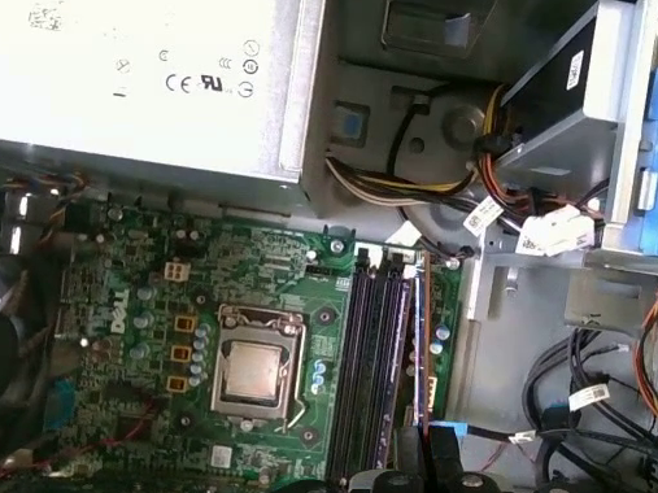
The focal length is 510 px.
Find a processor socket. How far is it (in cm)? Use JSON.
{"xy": [262, 340], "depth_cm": 31.1}
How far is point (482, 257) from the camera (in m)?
0.328
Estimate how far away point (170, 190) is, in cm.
27.4
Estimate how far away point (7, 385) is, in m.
0.225
